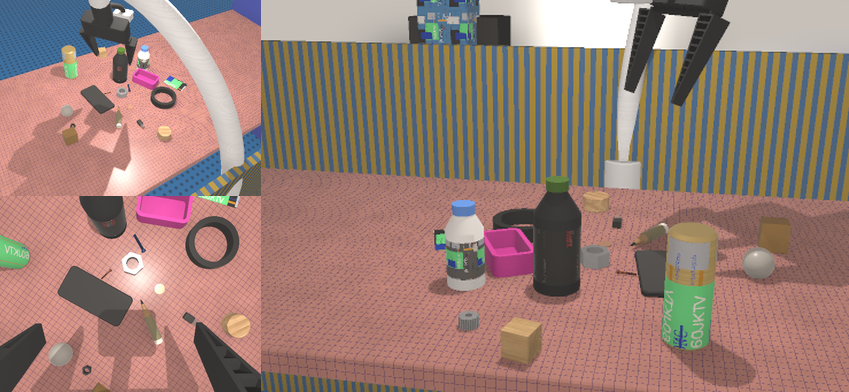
Query: If I'm looking through this camera, how far away is the plug located at <190, 318>?
Options: 0.340 m | 0.602 m
Result: 0.340 m
Query: How far is the marker located at <152, 325> away from the phone located at <95, 295>?
Options: 0.015 m | 0.063 m | 0.128 m | 0.031 m
Result: 0.128 m
Query: Distance of the marker located at <152, 325> from the lens?
Options: 0.209 m | 0.129 m | 0.546 m | 0.338 m
Result: 0.338 m
Query: From the camera, how far is the nut located at <130, 257>?
Options: 0.479 m | 0.335 m
Result: 0.335 m
Query: Pick the nearer of the spot at <157, 358> and the bottle located at <106, 214>.
Options: the bottle located at <106, 214> | the spot at <157, 358>
Result: the bottle located at <106, 214>
Query: What's the length of the vector from the spot at <157, 358> to the nut located at <130, 257>?
Options: 0.216 m | 0.404 m
Result: 0.216 m
